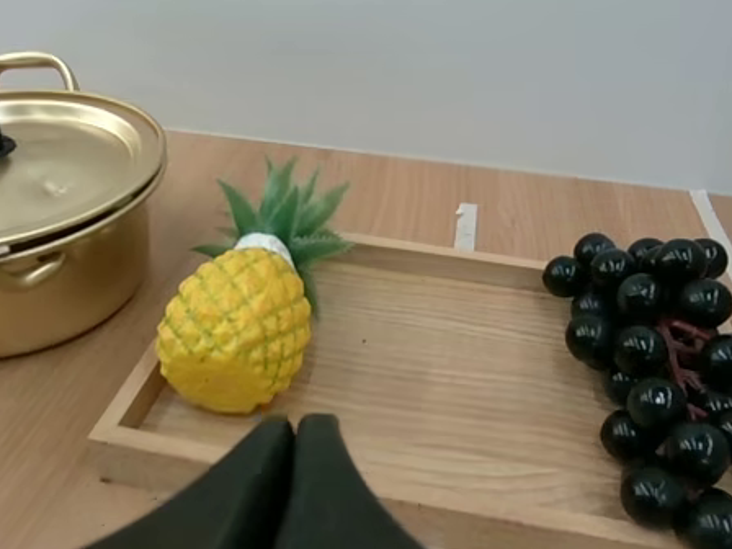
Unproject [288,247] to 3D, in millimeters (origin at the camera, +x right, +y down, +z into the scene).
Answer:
(-35, -12, 291)

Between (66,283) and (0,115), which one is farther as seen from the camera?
(0,115)

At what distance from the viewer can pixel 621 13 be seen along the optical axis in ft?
1.309

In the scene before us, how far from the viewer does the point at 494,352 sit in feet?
0.998

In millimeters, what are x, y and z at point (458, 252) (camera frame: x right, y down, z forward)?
(50, -12, 342)

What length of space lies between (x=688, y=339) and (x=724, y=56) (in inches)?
9.33

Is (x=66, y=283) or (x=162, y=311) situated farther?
(x=162, y=311)

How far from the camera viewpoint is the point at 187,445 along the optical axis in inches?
9.31

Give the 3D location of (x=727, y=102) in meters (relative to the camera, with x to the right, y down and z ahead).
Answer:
(0.241, -0.115, 0.418)

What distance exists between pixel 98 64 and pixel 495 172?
314 millimetres

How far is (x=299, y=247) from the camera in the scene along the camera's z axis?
0.960ft

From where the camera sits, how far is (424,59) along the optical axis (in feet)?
1.441

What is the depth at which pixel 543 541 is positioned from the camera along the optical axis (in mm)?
219

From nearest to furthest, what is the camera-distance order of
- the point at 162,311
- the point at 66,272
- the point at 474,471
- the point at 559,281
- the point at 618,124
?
the point at 474,471 < the point at 66,272 < the point at 559,281 < the point at 162,311 < the point at 618,124

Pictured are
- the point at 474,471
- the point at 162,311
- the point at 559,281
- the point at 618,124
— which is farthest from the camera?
the point at 618,124

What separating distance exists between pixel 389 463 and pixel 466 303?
0.110 meters

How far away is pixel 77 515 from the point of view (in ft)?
0.783

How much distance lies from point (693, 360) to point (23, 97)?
376 mm

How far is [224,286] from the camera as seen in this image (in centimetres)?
24.3

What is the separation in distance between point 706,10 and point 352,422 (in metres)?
0.337

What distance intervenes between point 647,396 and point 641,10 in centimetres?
27.6

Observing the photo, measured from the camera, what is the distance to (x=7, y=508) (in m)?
0.240

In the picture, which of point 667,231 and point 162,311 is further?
point 667,231
